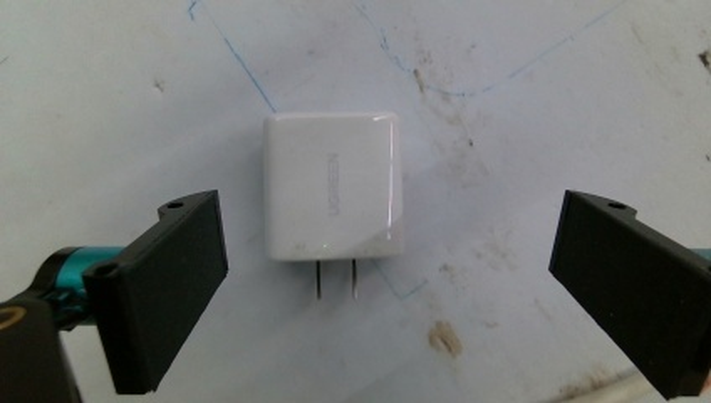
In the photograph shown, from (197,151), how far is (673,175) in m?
0.200

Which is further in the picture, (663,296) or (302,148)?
(302,148)

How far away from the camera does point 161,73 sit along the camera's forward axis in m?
0.144

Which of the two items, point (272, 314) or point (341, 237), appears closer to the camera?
point (341, 237)

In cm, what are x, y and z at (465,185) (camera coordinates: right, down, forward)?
(4.5, -0.7, 14.9)

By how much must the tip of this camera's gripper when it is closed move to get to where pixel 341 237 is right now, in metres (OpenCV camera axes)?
(-0.014, 0.004, 0.006)

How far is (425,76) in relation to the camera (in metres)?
0.150

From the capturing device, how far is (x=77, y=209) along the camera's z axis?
14.1cm

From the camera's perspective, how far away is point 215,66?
0.146 m

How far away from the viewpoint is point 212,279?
9.4cm

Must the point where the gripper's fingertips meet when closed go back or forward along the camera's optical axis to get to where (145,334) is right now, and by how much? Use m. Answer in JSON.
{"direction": "back", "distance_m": 0.048}

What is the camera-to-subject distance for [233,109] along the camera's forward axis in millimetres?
145

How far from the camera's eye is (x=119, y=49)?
0.472 feet

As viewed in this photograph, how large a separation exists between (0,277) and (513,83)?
21.7cm

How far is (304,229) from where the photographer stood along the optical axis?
11.9 cm

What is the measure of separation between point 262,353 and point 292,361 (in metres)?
0.012

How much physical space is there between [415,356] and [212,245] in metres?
0.095

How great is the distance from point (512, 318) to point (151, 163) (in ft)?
0.518

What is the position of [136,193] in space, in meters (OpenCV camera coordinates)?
(-0.086, -0.003, 0.142)

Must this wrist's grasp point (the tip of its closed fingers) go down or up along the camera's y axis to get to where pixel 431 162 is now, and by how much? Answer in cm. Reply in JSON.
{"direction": "up", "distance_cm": 2.4}

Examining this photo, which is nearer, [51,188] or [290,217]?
[290,217]

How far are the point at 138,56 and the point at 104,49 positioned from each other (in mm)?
13

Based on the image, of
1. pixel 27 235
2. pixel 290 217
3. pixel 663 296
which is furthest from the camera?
pixel 27 235

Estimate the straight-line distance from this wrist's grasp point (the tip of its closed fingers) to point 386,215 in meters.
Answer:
0.008

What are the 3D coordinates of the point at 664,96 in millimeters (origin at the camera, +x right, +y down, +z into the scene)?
(133, -45, 156)

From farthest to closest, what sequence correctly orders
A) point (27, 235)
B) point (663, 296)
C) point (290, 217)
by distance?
1. point (27, 235)
2. point (290, 217)
3. point (663, 296)

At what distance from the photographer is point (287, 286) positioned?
0.473ft
